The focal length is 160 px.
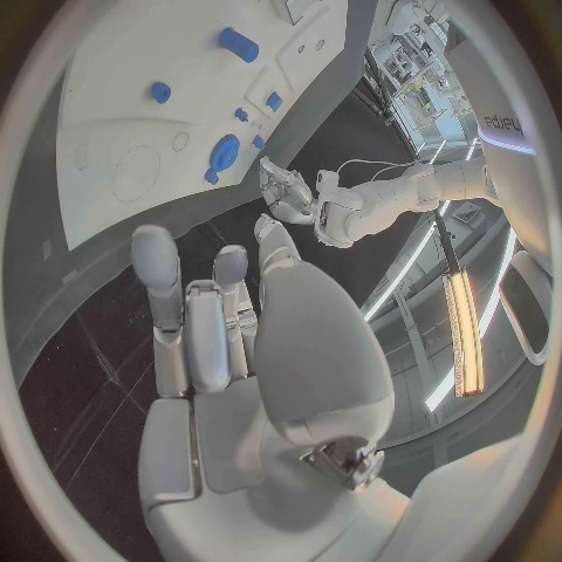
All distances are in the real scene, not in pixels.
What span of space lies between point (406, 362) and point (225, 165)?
3143 millimetres

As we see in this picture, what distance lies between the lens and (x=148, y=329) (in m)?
0.533

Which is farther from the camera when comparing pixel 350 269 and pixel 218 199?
pixel 350 269

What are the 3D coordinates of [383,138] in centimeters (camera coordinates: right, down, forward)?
(52.8, -56.0, 54.4)

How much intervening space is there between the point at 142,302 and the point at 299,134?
0.834 metres

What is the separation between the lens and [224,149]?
8.42 inches

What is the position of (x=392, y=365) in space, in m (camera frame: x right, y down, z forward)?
(2.001, 1.166, 2.108)

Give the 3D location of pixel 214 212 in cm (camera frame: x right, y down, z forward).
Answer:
(-17.3, -15.6, 41.1)

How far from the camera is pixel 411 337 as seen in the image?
1793 mm

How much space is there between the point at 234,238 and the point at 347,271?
2.702 ft

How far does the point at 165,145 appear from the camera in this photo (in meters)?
0.129

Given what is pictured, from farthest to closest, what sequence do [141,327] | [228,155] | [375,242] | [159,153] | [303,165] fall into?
[375,242]
[303,165]
[141,327]
[228,155]
[159,153]

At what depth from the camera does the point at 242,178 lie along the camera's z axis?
1.310 ft

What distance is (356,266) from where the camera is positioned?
111.8cm

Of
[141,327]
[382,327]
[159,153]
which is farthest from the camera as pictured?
[382,327]

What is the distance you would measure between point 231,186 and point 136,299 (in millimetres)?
575

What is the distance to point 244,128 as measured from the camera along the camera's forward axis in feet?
0.751

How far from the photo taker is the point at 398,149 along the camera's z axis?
1.759 feet

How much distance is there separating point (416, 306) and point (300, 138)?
2896 mm

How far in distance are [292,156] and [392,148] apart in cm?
52.2

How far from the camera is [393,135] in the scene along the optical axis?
0.512 metres

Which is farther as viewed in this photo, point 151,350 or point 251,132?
point 151,350

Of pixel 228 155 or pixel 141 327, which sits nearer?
pixel 228 155
